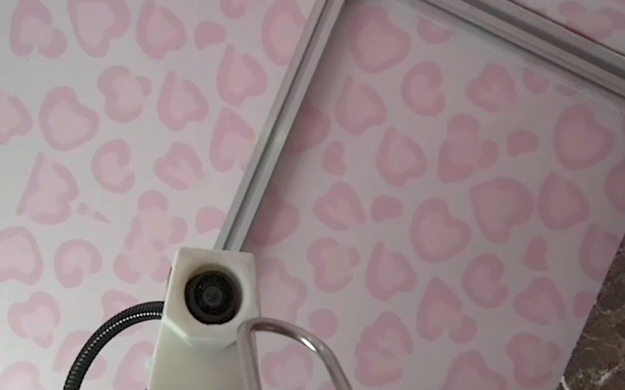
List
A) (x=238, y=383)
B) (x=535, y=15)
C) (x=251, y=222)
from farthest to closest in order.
1. (x=535, y=15)
2. (x=251, y=222)
3. (x=238, y=383)

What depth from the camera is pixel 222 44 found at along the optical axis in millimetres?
668

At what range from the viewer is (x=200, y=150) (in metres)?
0.655

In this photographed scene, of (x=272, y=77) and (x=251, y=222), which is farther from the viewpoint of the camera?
(x=272, y=77)

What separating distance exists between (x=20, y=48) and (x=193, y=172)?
250mm

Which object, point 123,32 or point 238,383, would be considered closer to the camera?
point 238,383

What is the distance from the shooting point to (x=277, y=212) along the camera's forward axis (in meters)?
0.654

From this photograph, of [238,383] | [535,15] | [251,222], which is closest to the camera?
[238,383]

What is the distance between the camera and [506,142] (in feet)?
2.232

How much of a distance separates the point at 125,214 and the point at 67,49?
0.645 feet

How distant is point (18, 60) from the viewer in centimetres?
65.3

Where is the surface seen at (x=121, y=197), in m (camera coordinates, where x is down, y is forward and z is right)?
(0.005, 0.645, -0.233)

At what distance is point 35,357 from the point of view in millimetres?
619

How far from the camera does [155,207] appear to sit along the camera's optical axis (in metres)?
0.646

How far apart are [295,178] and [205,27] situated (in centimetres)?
19.8

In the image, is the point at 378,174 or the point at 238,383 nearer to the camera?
the point at 238,383

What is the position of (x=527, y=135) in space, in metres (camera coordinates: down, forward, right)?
(-0.061, 0.682, 0.250)

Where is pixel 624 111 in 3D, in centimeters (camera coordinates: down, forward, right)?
(-8.6, 69.0, 36.2)

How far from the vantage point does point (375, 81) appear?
67.6 centimetres

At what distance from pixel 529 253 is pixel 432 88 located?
8.54 inches

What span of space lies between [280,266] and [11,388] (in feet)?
1.173

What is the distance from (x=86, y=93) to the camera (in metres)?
0.654

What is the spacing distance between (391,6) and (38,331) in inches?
21.98
